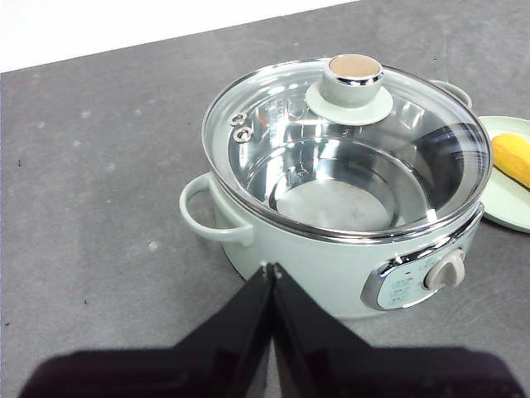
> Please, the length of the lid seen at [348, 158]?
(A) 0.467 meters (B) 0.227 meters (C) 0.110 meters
B
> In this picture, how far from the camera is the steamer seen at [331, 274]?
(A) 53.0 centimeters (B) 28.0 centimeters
B
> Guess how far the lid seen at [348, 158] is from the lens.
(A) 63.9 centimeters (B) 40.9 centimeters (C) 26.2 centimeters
B
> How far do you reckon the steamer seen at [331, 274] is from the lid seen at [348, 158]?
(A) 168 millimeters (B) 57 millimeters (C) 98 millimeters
A
